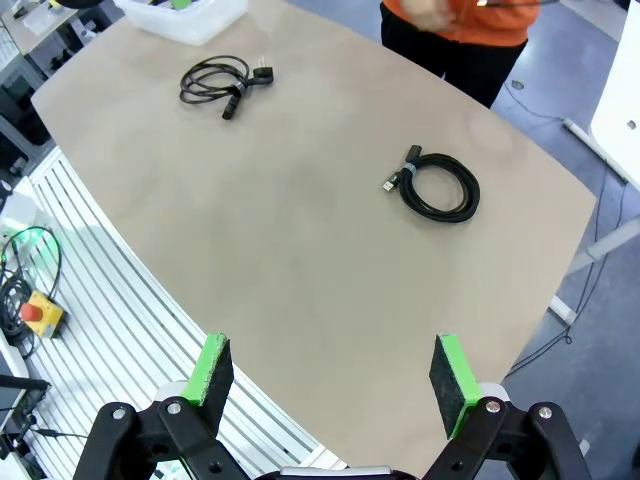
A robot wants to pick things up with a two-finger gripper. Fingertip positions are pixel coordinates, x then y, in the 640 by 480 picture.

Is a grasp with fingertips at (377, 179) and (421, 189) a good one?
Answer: Yes

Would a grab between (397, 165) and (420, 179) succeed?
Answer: Yes

